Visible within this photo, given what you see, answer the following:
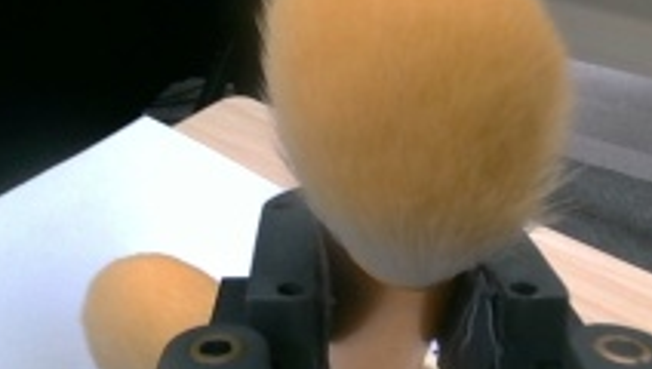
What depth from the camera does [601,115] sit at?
1.51 meters

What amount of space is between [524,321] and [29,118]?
0.96 meters

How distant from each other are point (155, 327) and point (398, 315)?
10.1 cm

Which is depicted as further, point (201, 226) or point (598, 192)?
point (598, 192)

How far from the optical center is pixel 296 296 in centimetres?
7.6

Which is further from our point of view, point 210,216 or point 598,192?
point 598,192

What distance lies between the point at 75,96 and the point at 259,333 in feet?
3.18

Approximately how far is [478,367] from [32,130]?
0.96 meters

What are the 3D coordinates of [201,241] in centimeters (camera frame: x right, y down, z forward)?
(-8.7, 4.0, 46.3)

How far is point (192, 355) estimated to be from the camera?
2.73 inches

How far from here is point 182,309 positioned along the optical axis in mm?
177

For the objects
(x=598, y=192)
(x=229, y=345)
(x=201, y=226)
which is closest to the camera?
(x=229, y=345)

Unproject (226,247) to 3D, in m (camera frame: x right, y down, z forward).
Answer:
(-0.069, 0.043, 0.457)

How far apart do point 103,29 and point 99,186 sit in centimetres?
50.7

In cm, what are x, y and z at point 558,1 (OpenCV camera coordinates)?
(48.6, -38.3, 141.1)

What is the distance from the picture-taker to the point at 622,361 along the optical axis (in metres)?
0.07

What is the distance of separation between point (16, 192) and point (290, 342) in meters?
0.52

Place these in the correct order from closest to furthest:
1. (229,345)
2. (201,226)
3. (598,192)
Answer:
(229,345), (201,226), (598,192)

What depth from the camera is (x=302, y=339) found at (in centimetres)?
7.6

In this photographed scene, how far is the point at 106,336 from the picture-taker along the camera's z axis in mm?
176

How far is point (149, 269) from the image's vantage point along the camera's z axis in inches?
7.19

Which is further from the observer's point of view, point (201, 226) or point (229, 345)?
point (201, 226)

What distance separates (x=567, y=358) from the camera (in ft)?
0.23
